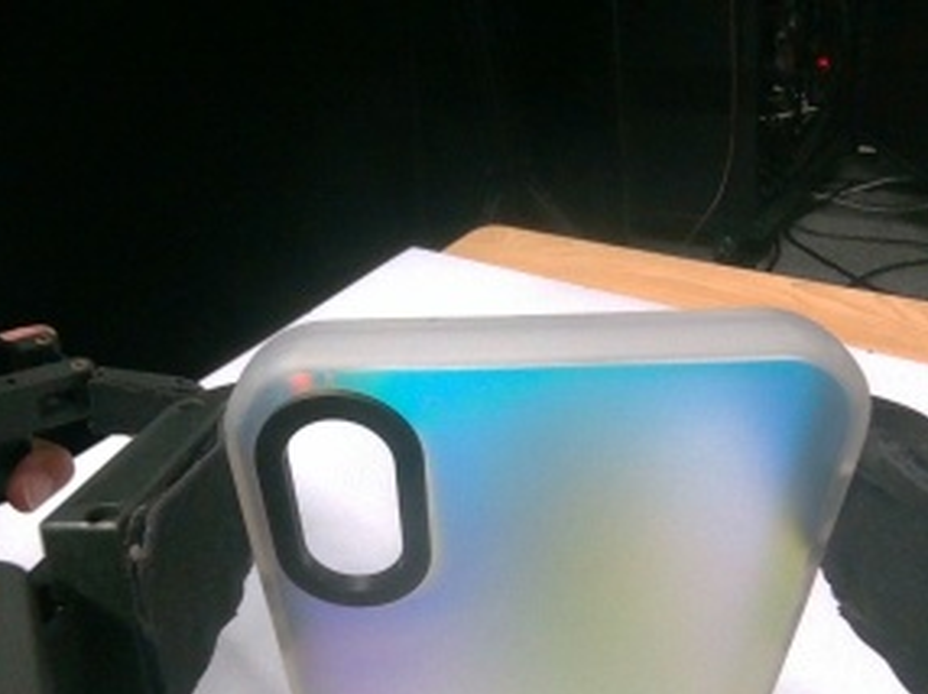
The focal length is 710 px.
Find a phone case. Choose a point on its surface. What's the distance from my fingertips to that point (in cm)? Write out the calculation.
Where the fingertips would meet: at (514, 428), depth ≈ 11.2 cm
Phone case: at (621, 449), depth ≈ 7.1 cm
Ahead = object depth - fingertip depth = 7.1 - 11.2 = -4.1 cm
Right of the fingertips ≈ 0.7 cm
Down from the fingertips ≈ 0.0 cm
Straight-line distance = sqrt(ahead^2 + right^2 + down^2) = sqrt((-4.1)^2 + 0.7^2 + 0.0^2) = 4.2 cm
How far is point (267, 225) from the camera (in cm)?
120.8
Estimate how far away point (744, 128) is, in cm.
143.3
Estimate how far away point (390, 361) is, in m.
0.07
